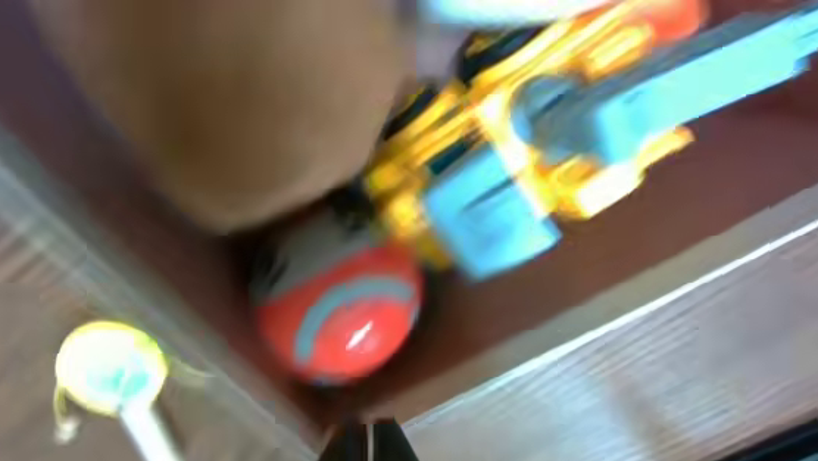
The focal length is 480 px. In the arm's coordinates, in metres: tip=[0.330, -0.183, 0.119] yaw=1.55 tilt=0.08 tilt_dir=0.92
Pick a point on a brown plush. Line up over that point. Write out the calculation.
Brown plush: at (243, 87)
Spot straight below the gripper: (357, 294)
Gap right in the image: about -0.025 m
Gap up in the image: about 0.058 m
Image right, in the arm's axes = (cos(yaw), sin(yaw)) = (cos(1.55), sin(1.55)) = (0.021, 1.000)
Image up, in the arm's axes = (-sin(yaw), cos(yaw)) = (-1.000, 0.021)
Move = gap right * image right + gap up * image up = -0.025 * (0.021, 1.000) + 0.058 * (-1.000, 0.021) = (-0.059, -0.024) m
Target = tip + move = (0.330, -0.183) + (-0.059, -0.024) = (0.271, -0.207) m
Length of the move = sqrt((-0.059)^2 + (-0.024)^2) = 0.064 m
Lined up already (within 0.02 m)? 0.064 >= 0.02, so no
